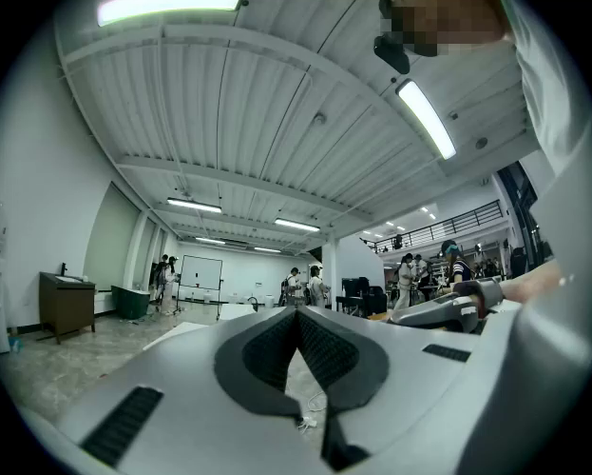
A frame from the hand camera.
Any idea how far the spot at pixel (305,145) is from the ribbed ceiling at (276,119)?
=> ~1.8 feet.
what is distance of the ribbed ceiling at (276,119) to the camera
=> ~4.8 feet.
Please identify which of the spot at pixel (403,149) and the spot at pixel (339,112) is nearest the camera.
=> The spot at pixel (339,112).
Find the depth of the spot at pixel (305,145).
=> ~6.0 feet.
Let me check the distance from the spot at pixel (326,116) to the spot at pixel (403,149).
=> ~4.2 feet.
What is the depth value of the spot at pixel (192,242)?
=> ~17.4 feet.
Please tell me the depth of the spot at pixel (326,116) as seen from the camera.
=> ~4.6 feet.
Need depth of the spot at pixel (302,236) from the camera.
=> ~17.8 feet.
